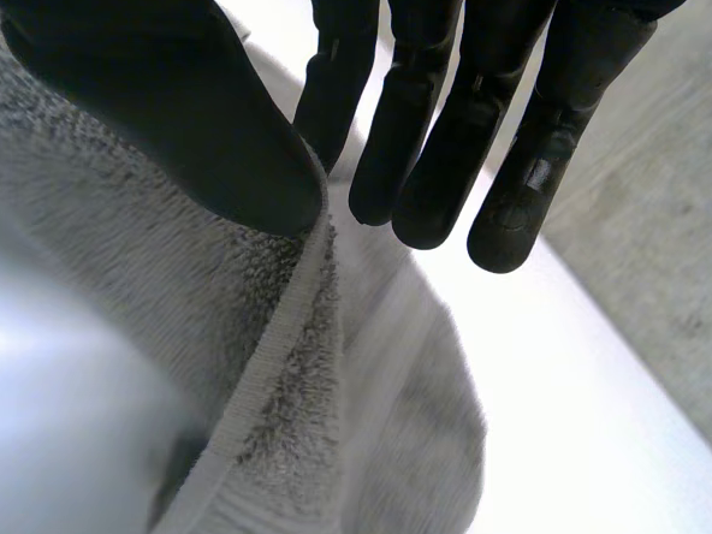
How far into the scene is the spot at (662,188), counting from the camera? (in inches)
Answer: 22.1 in
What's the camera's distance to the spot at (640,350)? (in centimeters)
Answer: 58.8 cm
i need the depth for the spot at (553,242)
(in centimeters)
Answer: 65.0 cm
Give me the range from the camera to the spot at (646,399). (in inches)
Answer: 20.8 in
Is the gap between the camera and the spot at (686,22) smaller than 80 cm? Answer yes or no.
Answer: yes
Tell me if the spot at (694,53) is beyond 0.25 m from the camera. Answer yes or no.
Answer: yes
